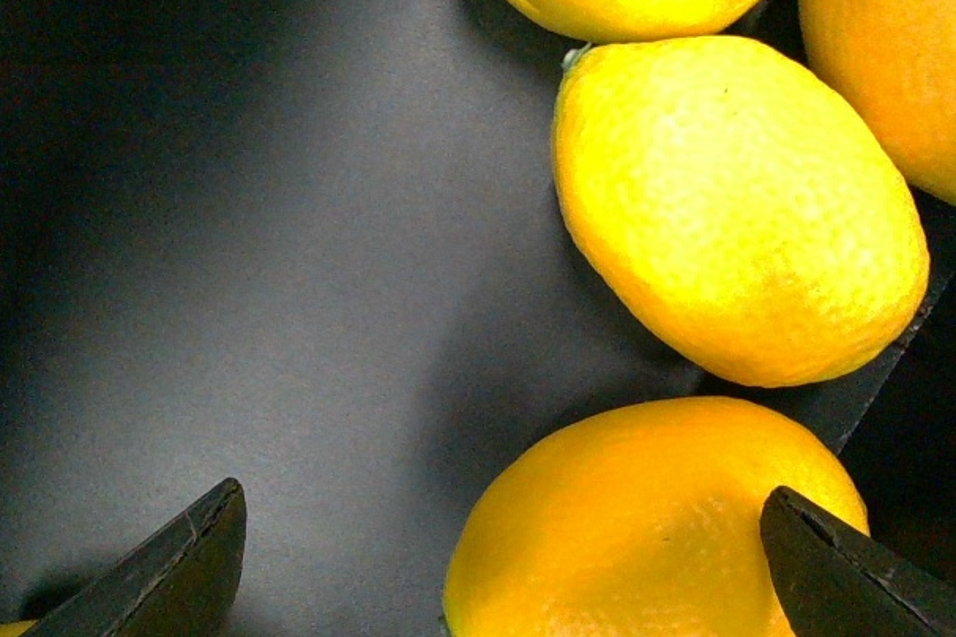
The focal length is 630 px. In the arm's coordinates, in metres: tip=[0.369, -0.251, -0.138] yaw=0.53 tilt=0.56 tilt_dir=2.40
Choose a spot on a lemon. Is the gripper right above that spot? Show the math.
Lemon: at (729, 194)
Where the gripper would land: (512, 485)
Gap right in the picture ≈ 0.037 m
Gap up in the picture ≈ 0.053 m
Picture right, in the arm's axes = (cos(yaw), sin(yaw)) = (cos(0.53), sin(0.53)) = (0.863, 0.506)
Picture up, in the arm's axes = (-sin(yaw), cos(yaw)) = (-0.506, 0.863)
Move = gap right · picture right + gap up · picture up = 0.037 · (0.863, 0.506) + 0.053 · (-0.506, 0.863) = (0.005, 0.064) m
Goal = tip + move = (0.369, -0.251) + (0.005, 0.064) = (0.374, -0.187) m
Distance to move = √(0.005² + 0.064²) = 0.064 m
Lined up (within 0.02 m)? 0.064 ≥ 0.02, so no
